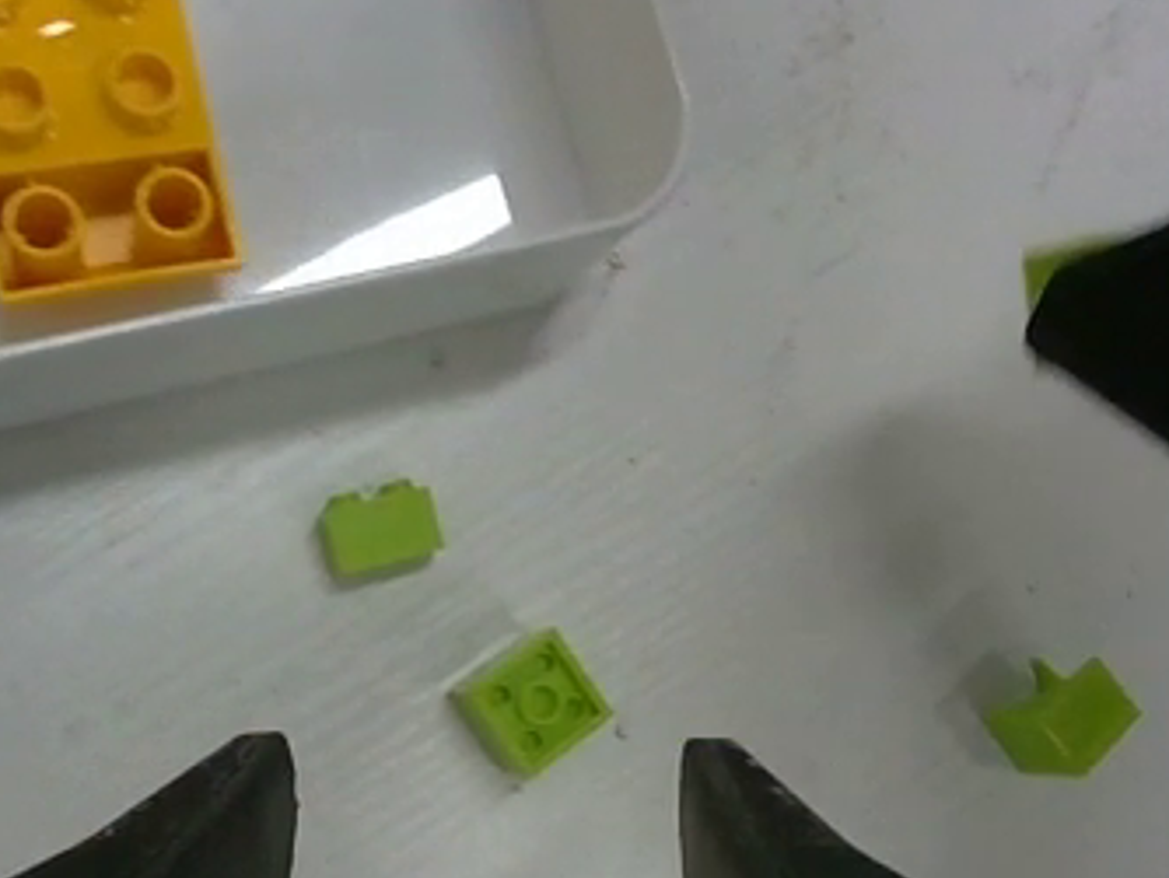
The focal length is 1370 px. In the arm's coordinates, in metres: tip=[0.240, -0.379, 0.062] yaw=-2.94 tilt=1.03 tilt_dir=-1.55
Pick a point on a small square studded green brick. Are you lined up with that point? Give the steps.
Small square studded green brick: pixel (530, 704)
Going straight down, the gripper lands at: (409, 768)
Error right in the picture: about 0.016 m
Error up in the picture: about 0.010 m
Picture right, in the arm's axes = (cos(yaw), sin(yaw)) = (cos(-2.94), sin(-2.94)) = (-0.980, -0.200)
Picture up, in the arm's axes = (-sin(yaw), cos(yaw)) = (0.200, -0.980)
Move = error right * picture right + error up * picture up = 0.016 * (-0.980, -0.200) + 0.010 * (0.200, -0.980) = (-0.014, -0.013) m
New position = tip + move = (0.240, -0.379) + (-0.014, -0.013) = (0.226, -0.392) m
Length of the move = sqrt((-0.014)^2 + (-0.013)^2) = 0.019 m
Lined up (within 0.02 m)? 0.019 < 0.02, so yes
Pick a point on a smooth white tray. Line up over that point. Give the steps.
Smooth white tray: pixel (435, 64)
Going straight down, the gripper lands at: (409, 768)
Error right in the picture: about 0.002 m
Error up in the picture: about 0.108 m
Picture right, in the arm's axes = (cos(yaw), sin(yaw)) = (cos(-2.94), sin(-2.94)) = (-0.980, -0.200)
Picture up, in the arm's axes = (-sin(yaw), cos(yaw)) = (0.200, -0.980)
Move = error right * picture right + error up * picture up = 0.002 * (-0.980, -0.200) + 0.108 * (0.200, -0.980) = (0.020, -0.106) m
New position = tip + move = (0.240, -0.379) + (0.020, -0.106) = (0.260, -0.485) m
Length of the move = sqrt(0.020^2 + (-0.106)^2) = 0.108 m
Lined up already (within 0.02 m)? 0.108 >= 0.02, so no
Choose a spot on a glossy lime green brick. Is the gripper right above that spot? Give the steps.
Glossy lime green brick: pixel (1083, 711)
Going straight down, the gripper lands at: (409, 768)
Error right in the picture: about 0.108 m
Error up in the picture: about 0.009 m
Picture right, in the arm's axes = (cos(yaw), sin(yaw)) = (cos(-2.94), sin(-2.94)) = (-0.980, -0.200)
Picture up, in the arm's axes = (-sin(yaw), cos(yaw)) = (0.200, -0.980)
Move = error right * picture right + error up * picture up = 0.108 * (-0.980, -0.200) + 0.009 * (0.200, -0.980) = (-0.104, -0.030) m
New position = tip + move = (0.240, -0.379) + (-0.104, -0.030) = (0.136, -0.409) m
Length of the move = sqrt((-0.104)^2 + (-0.030)^2) = 0.108 m
Lined up (within 0.02 m)? 0.108 >= 0.02, so no
